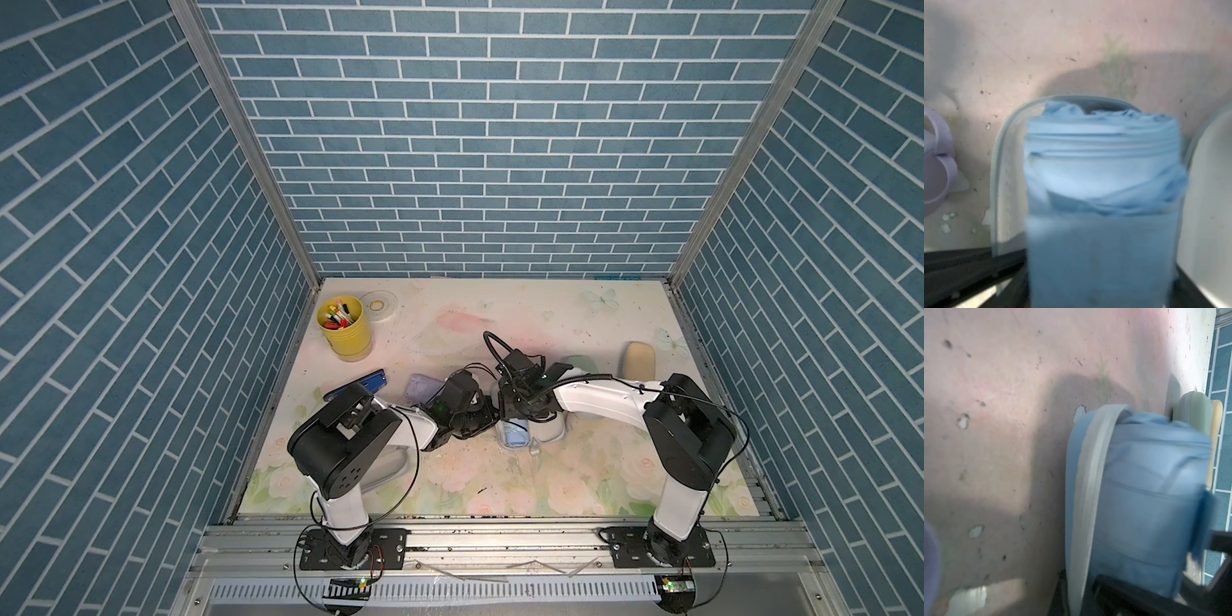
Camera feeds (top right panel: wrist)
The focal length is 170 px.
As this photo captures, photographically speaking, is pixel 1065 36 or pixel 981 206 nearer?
pixel 1065 36

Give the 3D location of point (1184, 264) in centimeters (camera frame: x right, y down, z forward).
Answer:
(6.4, 6.2, 9.6)

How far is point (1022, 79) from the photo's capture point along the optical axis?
0.113 m

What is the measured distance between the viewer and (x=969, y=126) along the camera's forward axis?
12.6 cm

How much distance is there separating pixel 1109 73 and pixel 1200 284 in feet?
0.421

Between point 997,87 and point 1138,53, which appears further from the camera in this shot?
point 997,87

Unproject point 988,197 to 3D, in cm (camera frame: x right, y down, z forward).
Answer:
(-6.1, 2.9, 12.8)

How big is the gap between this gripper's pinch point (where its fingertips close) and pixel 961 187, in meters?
0.106

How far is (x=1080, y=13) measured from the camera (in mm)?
99

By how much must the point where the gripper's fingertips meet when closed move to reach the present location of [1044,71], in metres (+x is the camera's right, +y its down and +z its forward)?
(-0.030, -0.100, 0.015)

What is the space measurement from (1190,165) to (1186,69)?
48 millimetres

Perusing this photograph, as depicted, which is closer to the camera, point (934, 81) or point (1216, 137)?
point (1216, 137)

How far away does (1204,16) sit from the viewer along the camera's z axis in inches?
3.26

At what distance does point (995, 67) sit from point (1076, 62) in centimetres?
5.2

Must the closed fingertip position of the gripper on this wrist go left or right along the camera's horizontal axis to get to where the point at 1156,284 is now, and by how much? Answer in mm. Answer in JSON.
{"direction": "right", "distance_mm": 19}

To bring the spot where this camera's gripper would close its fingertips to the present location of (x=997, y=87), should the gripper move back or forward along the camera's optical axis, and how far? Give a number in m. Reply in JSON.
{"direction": "forward", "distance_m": 0.025}

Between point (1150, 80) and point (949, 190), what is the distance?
0.147m

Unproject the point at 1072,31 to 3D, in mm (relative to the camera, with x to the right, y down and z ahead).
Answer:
(-3, -65, 102)

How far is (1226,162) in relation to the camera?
86 millimetres

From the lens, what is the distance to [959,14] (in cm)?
11.9

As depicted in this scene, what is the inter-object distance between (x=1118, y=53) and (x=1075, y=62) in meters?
0.025

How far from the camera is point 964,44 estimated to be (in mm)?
121

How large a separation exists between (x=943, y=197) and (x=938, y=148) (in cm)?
3.0

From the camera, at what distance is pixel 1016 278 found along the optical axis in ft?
0.250

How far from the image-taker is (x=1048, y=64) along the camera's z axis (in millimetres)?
107
